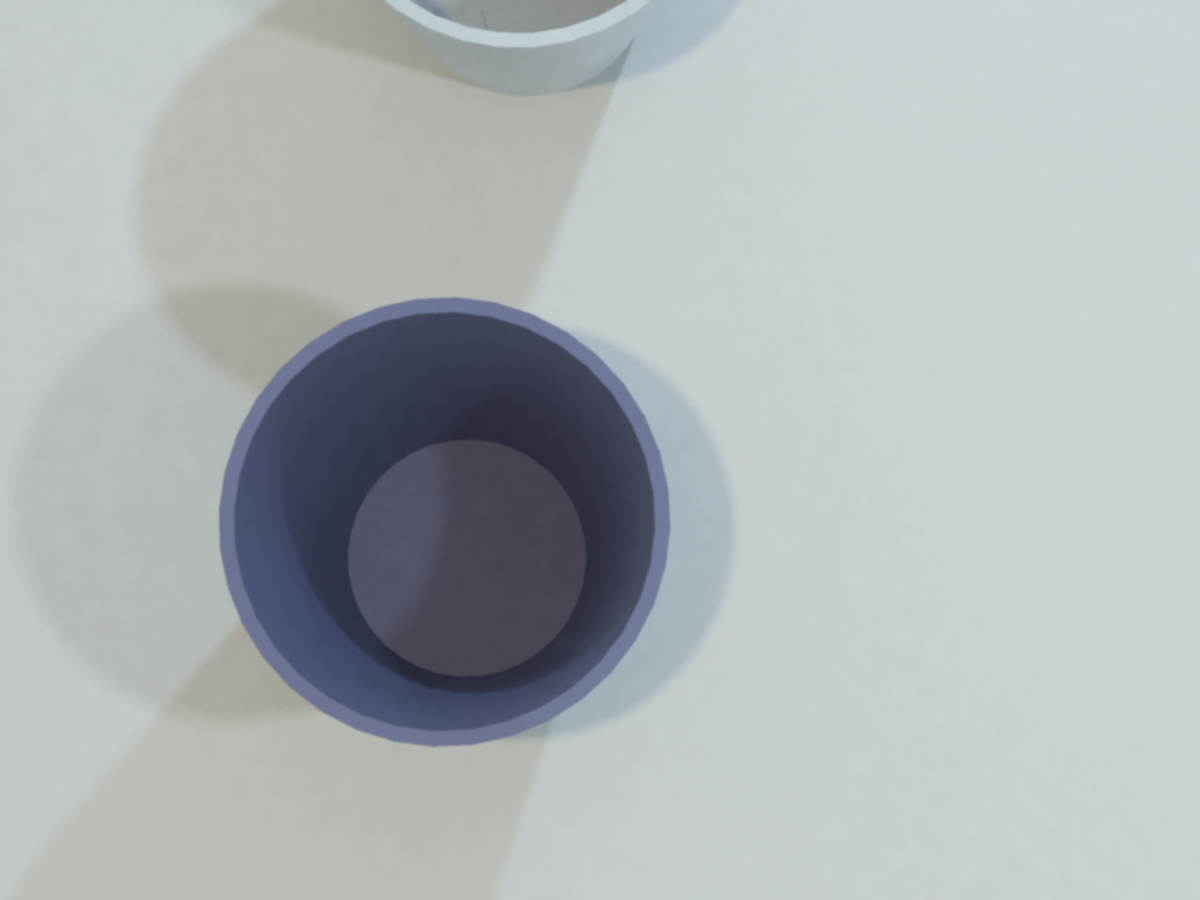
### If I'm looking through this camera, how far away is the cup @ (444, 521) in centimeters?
Somewhere near 54.4 centimetres.

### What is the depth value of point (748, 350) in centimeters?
It's 55.4 centimetres away.

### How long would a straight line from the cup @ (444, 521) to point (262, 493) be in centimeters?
Best guess: 8.1 centimetres.

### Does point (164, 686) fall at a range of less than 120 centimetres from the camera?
yes

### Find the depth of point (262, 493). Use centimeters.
About 47.0 centimetres.

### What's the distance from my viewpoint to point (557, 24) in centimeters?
Somewhere near 56.0 centimetres.

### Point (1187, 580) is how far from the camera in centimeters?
Point (1187, 580) sits about 54.8 centimetres away.

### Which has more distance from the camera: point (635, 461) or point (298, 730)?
Point (298, 730) is the more distant one.

